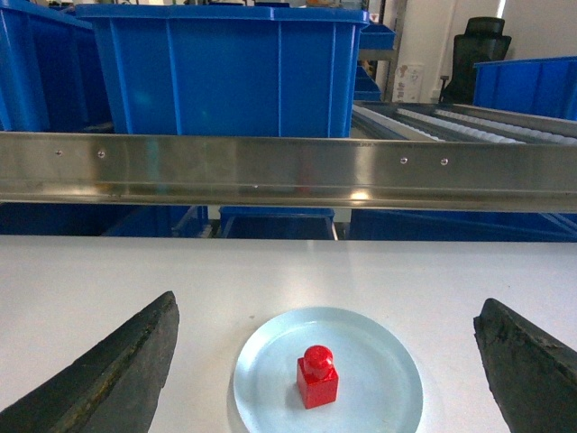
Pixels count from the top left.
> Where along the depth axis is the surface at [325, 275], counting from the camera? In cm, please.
Looks like 51.7 cm.
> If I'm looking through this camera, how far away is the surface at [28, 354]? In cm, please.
It's roughly 38.9 cm from the lens.
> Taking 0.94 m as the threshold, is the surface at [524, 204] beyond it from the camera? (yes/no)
No.
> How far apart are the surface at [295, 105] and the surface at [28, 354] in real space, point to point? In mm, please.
That's roughly 422 mm.
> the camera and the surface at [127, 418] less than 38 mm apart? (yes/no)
No.
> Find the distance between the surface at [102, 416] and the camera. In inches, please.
2.6 in or so.
